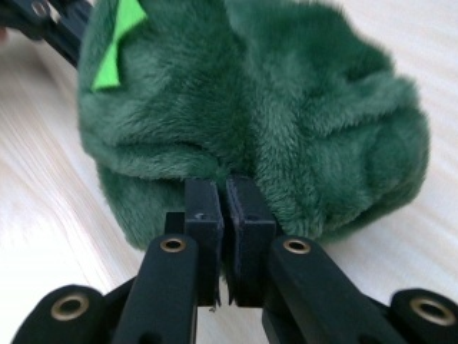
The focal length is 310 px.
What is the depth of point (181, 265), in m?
0.061
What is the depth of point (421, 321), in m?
0.049
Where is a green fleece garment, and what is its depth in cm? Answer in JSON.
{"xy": [256, 95], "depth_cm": 11.2}
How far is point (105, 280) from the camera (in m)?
0.142
